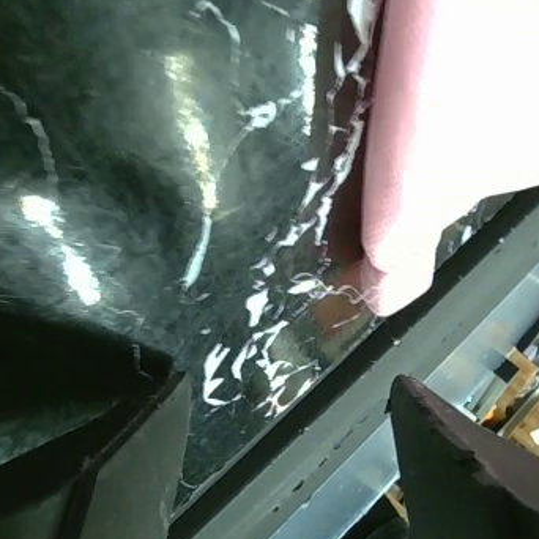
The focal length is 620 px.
Is the pink cloth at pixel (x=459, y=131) sitting left or right of the fingertips?
Answer:
right
Along the gripper's forward direction, how far do the fingertips have left to the pink cloth in cm?
Answer:
4.6 centimeters
